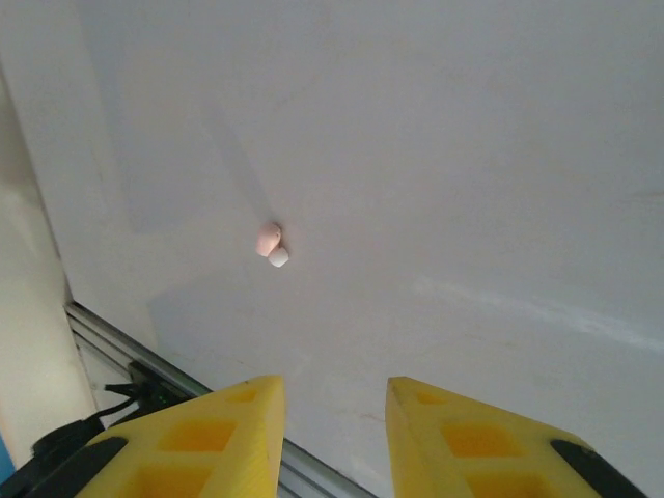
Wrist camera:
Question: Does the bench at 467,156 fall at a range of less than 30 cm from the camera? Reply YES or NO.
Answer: YES.

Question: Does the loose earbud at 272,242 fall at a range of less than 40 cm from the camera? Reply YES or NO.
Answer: YES.

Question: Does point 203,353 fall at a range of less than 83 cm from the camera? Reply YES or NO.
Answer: YES.

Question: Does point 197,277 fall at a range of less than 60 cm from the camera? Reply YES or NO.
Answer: YES.

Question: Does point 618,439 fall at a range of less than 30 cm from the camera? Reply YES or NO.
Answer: YES.

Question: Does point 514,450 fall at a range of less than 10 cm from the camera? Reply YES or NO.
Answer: YES.

